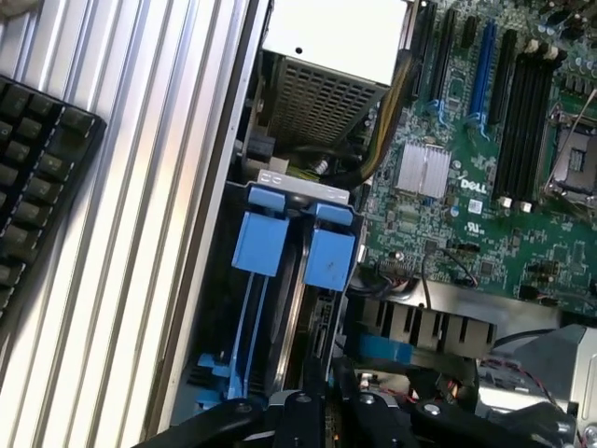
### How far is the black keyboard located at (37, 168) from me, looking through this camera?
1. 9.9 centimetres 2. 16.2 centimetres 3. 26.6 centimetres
3.

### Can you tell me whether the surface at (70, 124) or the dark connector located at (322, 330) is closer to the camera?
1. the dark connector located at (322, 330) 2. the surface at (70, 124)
1.

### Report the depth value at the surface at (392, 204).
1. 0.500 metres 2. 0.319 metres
2.

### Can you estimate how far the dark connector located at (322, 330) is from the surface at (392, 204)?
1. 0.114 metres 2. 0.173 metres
2.

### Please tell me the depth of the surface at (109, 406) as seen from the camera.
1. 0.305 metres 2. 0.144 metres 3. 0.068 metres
1.

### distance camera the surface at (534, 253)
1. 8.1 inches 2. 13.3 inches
2.

